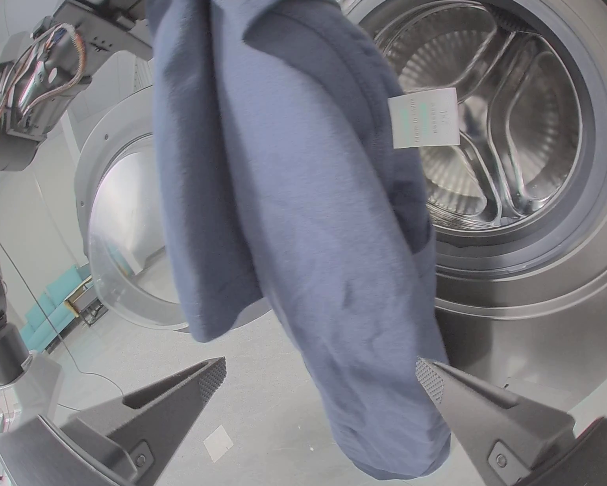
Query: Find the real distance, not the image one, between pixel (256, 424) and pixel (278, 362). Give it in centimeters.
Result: About 19.1 cm
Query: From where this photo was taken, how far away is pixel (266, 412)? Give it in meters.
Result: About 0.414 m
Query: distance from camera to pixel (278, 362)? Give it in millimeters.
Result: About 548 mm
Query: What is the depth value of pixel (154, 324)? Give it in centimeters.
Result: About 29.7 cm
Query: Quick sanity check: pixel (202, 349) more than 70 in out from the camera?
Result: Nope
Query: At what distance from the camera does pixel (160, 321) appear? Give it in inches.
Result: About 12.3 in
